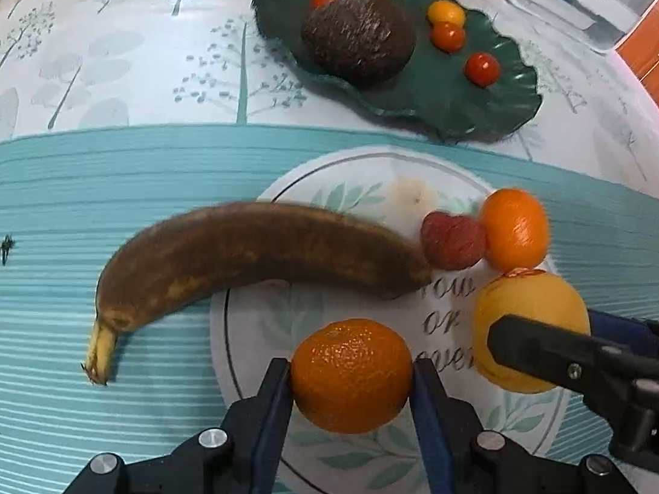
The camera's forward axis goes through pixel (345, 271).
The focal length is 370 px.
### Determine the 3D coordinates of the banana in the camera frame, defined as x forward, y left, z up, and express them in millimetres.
[130, 56, 8]

